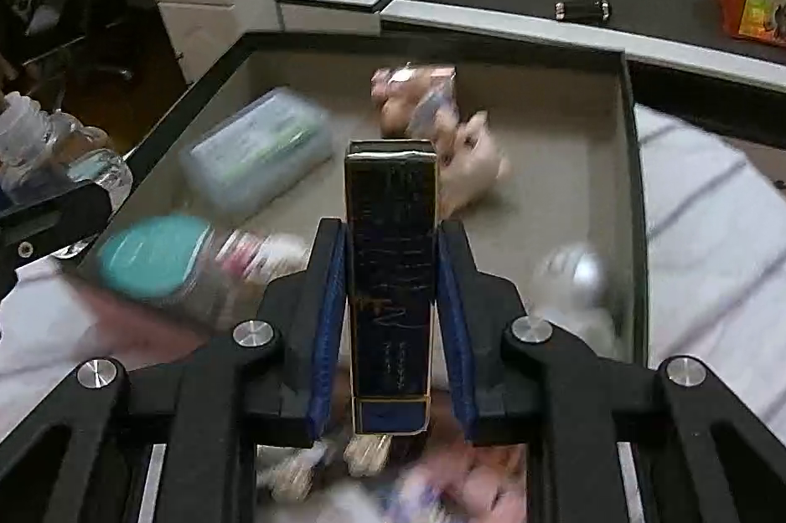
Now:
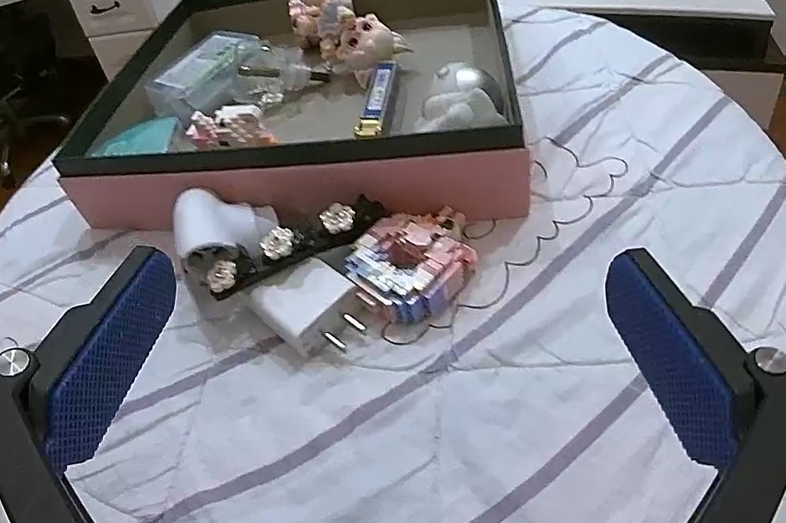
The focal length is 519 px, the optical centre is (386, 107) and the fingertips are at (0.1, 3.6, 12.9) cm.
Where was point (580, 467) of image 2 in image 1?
out of view
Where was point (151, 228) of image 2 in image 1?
[163, 350]
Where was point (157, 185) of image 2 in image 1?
[172, 327]
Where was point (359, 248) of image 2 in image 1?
[403, 490]
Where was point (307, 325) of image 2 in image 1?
out of view
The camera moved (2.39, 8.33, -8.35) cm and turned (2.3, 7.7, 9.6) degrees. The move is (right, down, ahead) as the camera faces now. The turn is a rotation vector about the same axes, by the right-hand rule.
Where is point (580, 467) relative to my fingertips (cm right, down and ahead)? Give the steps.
In image 1: out of view, so can't triangulate
Estimated depth ~ 14.8 cm
Right of the camera ~ 7.2 cm
Down from the camera ~ 13.4 cm
Offset = (right, down, depth) - fingertips = (7.2, 13.4, 14.8) - (0.1, 3.6, 12.9) = (7.1, 9.8, 1.9) cm
Between the fingers? no
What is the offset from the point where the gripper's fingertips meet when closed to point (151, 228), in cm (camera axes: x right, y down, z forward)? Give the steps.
In image 1: (163, 350)
Lens distortion: too large to triangulate
Estimated depth ~ 29.5 cm
Right of the camera ~ -14.8 cm
Down from the camera ~ 7.6 cm
Offset = (right, down, depth) - fingertips = (-14.8, 7.6, 29.5) - (0.1, 3.6, 12.9) = (-14.9, 4.0, 16.6) cm
Between the fingers? no
